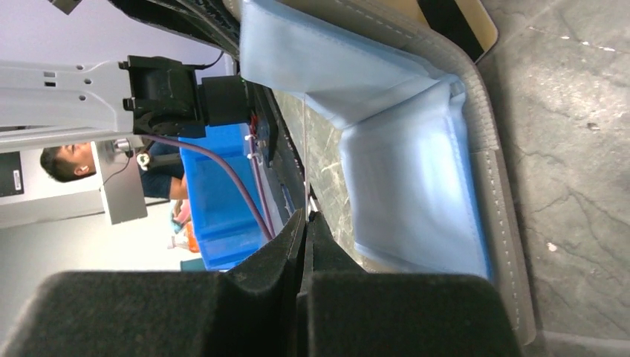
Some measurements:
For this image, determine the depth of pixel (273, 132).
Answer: I'd estimate 35.7 centimetres.
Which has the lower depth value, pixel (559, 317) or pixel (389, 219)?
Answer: Pixel (559, 317) is the nearer one.
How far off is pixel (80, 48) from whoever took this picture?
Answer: Close to 56.7 centimetres.
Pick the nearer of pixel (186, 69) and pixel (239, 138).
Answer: Pixel (186, 69).
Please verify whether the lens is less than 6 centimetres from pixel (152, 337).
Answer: yes
